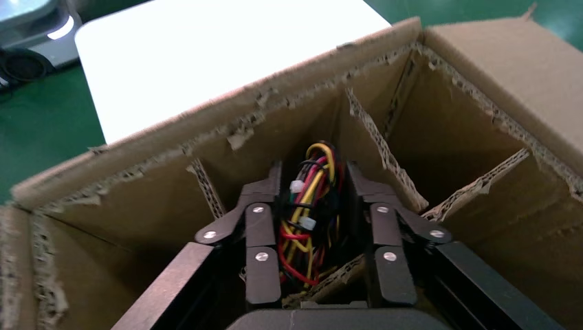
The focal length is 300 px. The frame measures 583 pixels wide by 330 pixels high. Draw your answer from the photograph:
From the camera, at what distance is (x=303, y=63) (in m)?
0.176

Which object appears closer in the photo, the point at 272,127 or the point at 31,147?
the point at 272,127

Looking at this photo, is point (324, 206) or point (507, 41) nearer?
point (324, 206)

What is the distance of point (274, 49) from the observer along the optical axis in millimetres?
594

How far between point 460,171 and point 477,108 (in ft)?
0.171

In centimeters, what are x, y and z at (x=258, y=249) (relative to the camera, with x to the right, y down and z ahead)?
(-1.1, 2.6, 9.7)

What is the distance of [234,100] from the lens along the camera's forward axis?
0.166 m

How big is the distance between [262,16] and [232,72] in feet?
0.573

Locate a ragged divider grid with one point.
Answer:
(385, 147)

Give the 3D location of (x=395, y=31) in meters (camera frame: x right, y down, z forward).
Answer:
(0.065, -0.087, 0.191)

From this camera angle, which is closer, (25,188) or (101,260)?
(25,188)

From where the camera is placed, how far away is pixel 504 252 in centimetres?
21.1

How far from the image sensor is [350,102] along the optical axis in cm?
18.8

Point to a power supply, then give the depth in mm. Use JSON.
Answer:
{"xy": [308, 207], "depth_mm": 146}

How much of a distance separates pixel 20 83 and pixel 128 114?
4.720 feet

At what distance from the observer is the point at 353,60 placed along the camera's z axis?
189 mm

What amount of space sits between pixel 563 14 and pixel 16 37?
2.675m

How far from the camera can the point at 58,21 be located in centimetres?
137.1

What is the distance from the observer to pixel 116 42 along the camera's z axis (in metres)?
0.620
